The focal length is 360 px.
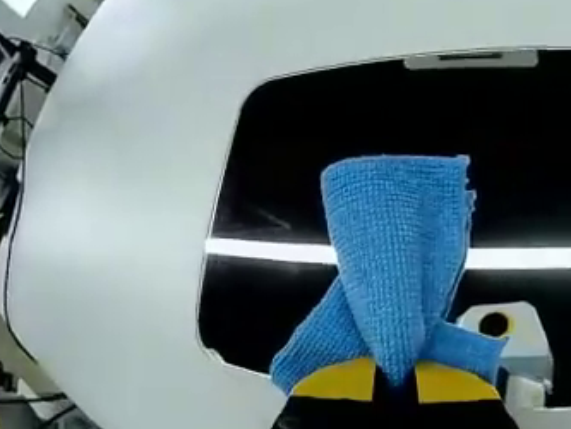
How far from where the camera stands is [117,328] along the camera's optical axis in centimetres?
22.4

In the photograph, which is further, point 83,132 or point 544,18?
point 83,132

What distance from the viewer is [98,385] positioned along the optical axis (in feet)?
0.735

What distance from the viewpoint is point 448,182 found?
0.374 ft

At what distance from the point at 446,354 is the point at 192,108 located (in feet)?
0.723

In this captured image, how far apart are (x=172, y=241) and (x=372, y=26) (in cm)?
17.3

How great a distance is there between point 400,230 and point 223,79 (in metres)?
0.182

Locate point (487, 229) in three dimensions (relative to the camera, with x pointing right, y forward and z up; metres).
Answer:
(0.076, 0.121, -0.006)

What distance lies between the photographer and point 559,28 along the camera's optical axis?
12.6cm

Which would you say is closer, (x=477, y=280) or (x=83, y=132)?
(x=477, y=280)

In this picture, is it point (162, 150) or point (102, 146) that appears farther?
point (102, 146)

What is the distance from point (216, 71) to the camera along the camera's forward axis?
245 mm

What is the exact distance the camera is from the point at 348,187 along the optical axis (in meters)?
0.115

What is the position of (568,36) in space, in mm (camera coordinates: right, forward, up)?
(136, 123, 91)

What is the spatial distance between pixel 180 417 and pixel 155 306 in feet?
0.221

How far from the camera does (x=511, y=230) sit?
0.115 meters

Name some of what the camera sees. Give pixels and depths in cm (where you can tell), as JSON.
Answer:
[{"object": "white table", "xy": [151, 40], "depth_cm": 33.1}, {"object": "mirror", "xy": [570, 160]}, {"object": "blue cleaning cloth", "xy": [393, 254], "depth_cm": 10.2}]

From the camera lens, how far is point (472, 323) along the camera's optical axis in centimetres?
11.3
